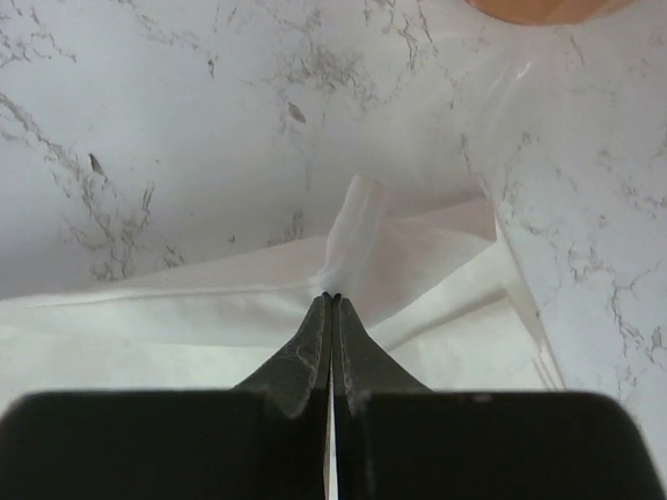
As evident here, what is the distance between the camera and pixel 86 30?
0.26 metres

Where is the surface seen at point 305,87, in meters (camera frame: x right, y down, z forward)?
(-0.015, -0.089, 0.245)

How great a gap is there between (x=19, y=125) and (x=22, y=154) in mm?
17

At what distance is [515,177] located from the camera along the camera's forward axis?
0.772ft

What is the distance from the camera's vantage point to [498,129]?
0.23 meters

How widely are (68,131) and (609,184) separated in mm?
307

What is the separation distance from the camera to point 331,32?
239 mm

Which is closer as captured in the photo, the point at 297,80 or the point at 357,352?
the point at 357,352

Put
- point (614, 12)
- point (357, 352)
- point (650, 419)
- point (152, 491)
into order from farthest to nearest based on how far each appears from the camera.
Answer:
point (650, 419), point (614, 12), point (357, 352), point (152, 491)

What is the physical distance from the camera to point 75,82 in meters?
0.27

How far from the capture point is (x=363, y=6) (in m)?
0.23

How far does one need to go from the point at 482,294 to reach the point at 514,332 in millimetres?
27

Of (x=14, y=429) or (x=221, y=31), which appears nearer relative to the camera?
(x=14, y=429)

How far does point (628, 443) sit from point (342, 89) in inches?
9.22

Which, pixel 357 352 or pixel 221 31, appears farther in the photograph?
pixel 221 31

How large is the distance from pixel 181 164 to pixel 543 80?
20.2cm

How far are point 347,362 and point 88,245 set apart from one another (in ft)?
0.81

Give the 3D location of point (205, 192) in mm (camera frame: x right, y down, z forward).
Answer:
(-74, -33, 263)

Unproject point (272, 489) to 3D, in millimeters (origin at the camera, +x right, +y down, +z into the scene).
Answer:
(-6, 22, 42)

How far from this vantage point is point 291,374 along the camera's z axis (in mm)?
85

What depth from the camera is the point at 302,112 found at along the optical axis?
248 millimetres

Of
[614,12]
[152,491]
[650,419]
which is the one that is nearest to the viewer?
[152,491]

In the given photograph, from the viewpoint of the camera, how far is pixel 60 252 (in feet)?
0.93
